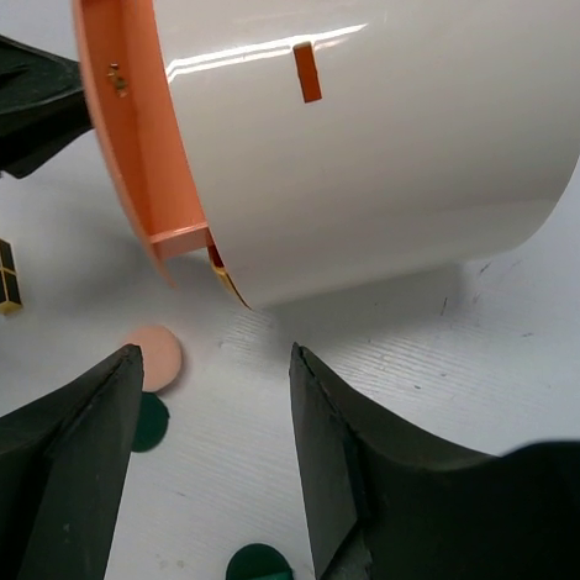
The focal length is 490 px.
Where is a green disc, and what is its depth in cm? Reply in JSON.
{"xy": [258, 570], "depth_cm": 37.0}
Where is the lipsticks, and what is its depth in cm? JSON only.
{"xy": [1, 279], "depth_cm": 46.7}
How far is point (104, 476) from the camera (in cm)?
11.0
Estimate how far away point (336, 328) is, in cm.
40.3
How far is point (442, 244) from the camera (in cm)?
25.8
